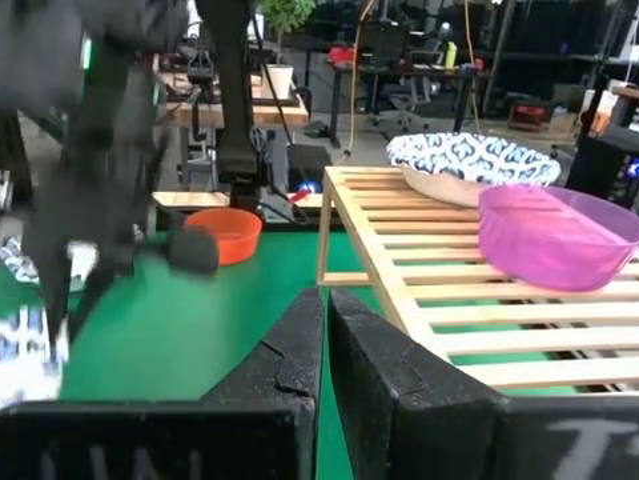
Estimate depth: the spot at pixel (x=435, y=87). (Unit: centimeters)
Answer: ~485.2 cm
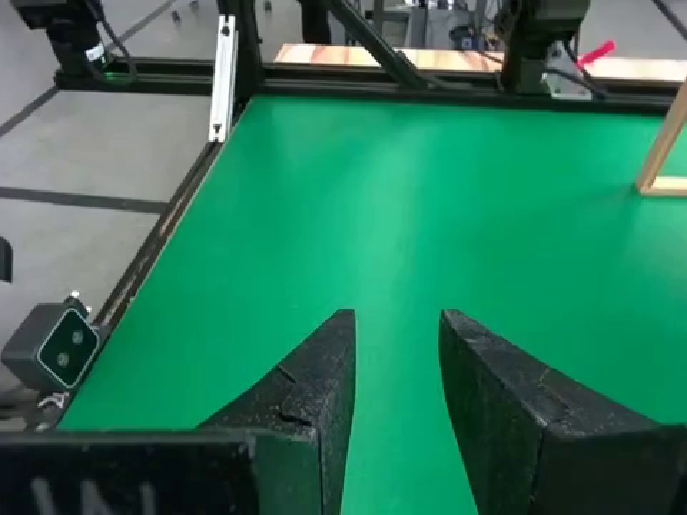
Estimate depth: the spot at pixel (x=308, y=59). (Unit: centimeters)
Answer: ~74.2 cm
